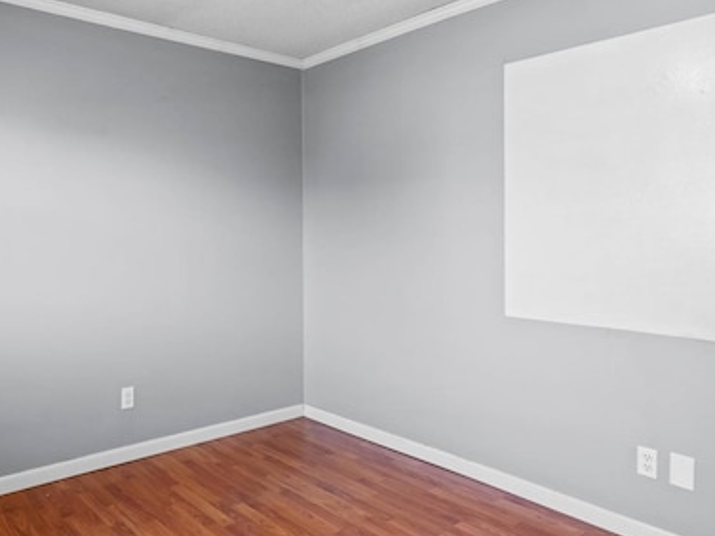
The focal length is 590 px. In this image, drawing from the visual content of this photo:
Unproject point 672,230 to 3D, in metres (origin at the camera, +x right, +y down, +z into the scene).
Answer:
(1.28, -0.17, 2.70)

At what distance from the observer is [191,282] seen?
366 cm

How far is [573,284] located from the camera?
118 inches

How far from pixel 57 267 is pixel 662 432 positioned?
297 centimetres

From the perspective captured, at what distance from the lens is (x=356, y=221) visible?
3937 millimetres

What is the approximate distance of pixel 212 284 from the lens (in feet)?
12.4

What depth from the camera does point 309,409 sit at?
4356 millimetres

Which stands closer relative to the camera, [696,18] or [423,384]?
[696,18]

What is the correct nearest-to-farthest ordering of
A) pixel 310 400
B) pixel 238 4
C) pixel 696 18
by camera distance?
pixel 696 18 < pixel 238 4 < pixel 310 400

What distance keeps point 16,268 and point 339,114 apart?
228cm

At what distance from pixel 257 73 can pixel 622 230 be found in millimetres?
2486

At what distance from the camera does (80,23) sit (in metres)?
3.04

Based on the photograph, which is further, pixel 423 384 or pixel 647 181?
pixel 423 384

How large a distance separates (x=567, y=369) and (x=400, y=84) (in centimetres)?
185

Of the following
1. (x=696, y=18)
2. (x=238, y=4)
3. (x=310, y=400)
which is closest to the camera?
(x=696, y=18)

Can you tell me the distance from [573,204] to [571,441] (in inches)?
44.0

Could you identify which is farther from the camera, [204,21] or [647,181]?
[204,21]

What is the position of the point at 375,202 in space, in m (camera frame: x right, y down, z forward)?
(0.10, -0.42, 3.81)

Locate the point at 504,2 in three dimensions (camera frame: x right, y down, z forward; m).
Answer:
(0.76, -1.40, 3.14)

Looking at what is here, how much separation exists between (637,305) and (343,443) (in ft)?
6.33

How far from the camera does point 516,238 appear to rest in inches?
124

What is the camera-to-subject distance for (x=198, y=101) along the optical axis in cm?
365

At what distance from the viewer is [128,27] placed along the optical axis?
3.24m
